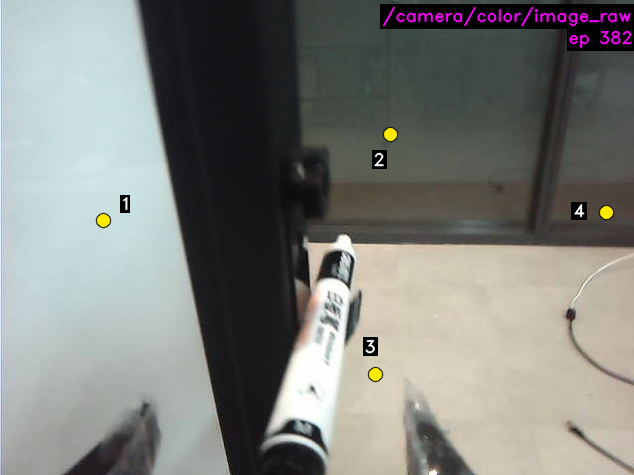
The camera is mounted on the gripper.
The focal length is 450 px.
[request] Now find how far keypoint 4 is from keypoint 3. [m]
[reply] approximately 1.18 metres
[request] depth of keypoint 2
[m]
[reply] approximately 1.74 metres
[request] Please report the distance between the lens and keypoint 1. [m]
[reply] approximately 0.15 metres
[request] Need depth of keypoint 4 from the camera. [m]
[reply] approximately 1.75 metres
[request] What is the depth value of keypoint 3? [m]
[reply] approximately 1.23 metres
